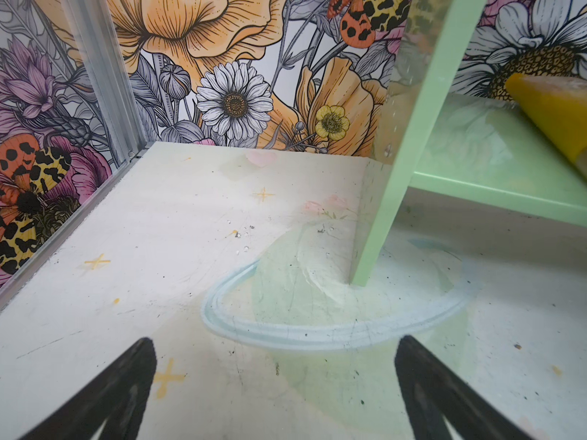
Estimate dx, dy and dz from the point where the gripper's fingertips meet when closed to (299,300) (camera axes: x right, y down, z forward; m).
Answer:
(0.011, 0.020, 0.133)

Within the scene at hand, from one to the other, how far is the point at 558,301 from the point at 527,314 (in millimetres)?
45

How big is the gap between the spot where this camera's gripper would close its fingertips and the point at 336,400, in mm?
113

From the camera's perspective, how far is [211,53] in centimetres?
36.5

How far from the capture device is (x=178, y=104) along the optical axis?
41.1cm

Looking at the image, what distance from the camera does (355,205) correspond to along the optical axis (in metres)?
0.337

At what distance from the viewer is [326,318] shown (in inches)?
8.62

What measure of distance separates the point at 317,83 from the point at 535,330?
1.223 feet

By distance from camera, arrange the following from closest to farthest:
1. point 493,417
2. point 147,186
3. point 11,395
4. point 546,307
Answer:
point 493,417, point 11,395, point 546,307, point 147,186

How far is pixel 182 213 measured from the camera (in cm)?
29.3

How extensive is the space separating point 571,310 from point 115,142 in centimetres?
61.9

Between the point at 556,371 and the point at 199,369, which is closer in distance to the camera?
the point at 199,369

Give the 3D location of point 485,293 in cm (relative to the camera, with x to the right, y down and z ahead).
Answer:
(18.5, 6.6, 25.6)

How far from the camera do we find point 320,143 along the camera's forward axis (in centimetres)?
45.1

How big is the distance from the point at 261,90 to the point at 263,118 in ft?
0.142

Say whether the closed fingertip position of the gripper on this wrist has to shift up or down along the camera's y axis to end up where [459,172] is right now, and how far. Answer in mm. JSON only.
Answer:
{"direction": "up", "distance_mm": 75}

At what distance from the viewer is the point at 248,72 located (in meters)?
0.381

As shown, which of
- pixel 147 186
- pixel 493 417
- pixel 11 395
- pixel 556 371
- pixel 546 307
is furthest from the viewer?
pixel 147 186

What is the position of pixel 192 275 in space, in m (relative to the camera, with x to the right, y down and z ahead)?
(-0.098, 0.049, 0.234)

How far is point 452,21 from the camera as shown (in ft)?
0.364

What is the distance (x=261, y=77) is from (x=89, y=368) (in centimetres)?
39.0

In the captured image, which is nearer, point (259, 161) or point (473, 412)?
point (473, 412)

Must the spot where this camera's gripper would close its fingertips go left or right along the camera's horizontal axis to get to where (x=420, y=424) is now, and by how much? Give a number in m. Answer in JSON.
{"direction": "right", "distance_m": 0.051}

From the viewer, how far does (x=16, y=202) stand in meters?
0.257

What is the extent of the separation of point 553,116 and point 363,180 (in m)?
0.202

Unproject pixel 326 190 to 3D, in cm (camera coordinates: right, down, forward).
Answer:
(4.5, -4.0, 35.6)

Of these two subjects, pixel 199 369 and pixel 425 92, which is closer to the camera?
pixel 425 92
